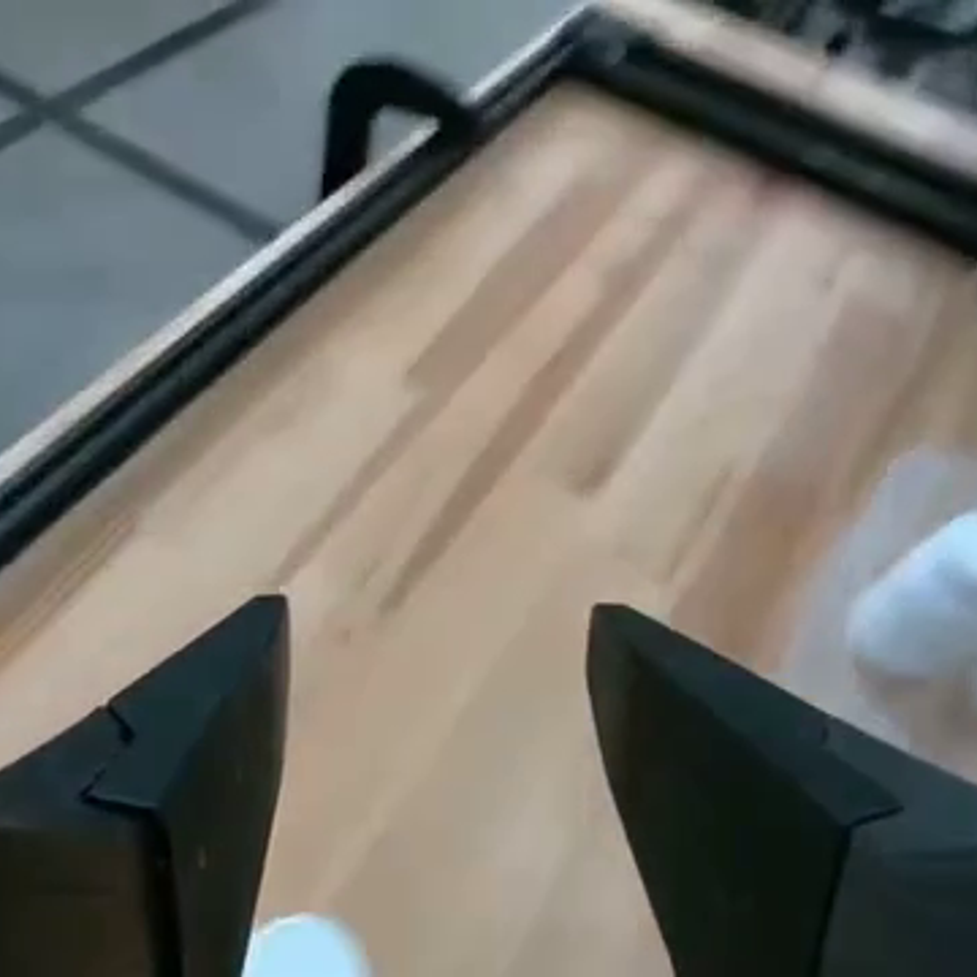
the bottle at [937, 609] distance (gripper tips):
331 millimetres
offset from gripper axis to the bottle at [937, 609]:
219 millimetres to the right, then 109 millimetres down
